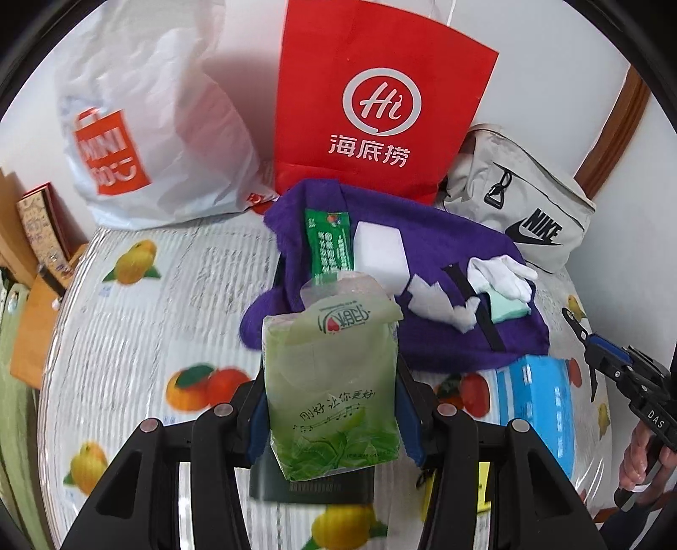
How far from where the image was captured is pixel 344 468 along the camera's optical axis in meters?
0.095

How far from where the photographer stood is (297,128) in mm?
252

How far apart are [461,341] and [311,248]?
0.647 feet

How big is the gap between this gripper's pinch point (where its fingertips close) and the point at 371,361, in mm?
46

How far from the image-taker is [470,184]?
33.0 centimetres

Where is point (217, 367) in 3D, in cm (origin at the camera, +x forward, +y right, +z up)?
(20.9, -10.4, -6.5)

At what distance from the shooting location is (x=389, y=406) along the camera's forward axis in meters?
0.096

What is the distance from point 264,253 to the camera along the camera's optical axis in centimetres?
28.1

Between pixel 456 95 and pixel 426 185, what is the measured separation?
5.34 inches

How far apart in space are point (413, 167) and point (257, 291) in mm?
240

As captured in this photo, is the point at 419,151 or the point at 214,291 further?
the point at 419,151

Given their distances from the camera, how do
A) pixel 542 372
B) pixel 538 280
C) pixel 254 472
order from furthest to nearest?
pixel 538 280, pixel 542 372, pixel 254 472

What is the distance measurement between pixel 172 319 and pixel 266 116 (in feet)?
1.008

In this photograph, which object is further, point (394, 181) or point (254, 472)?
point (394, 181)

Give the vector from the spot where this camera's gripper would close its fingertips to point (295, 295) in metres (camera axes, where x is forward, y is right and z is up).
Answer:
(0.106, -0.035, 0.033)

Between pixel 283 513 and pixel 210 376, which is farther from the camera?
pixel 210 376

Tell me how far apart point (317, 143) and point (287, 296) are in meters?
0.185

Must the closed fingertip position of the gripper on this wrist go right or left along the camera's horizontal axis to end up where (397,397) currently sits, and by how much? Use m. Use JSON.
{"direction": "right", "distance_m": 0.025}

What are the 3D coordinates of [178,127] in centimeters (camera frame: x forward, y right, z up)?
(15.5, -13.0, 14.0)

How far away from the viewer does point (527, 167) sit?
28.1 centimetres

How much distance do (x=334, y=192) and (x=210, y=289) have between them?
0.610ft

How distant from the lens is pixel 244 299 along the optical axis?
248 mm

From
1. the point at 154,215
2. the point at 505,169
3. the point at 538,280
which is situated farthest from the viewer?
the point at 538,280

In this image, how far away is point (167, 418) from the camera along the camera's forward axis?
0.174 meters

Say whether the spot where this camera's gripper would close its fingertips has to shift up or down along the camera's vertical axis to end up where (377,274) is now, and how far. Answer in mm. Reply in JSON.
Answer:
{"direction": "up", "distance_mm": 54}

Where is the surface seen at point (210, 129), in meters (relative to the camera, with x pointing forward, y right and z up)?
(0.193, -0.119, 0.158)

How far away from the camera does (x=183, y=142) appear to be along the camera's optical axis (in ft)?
0.559
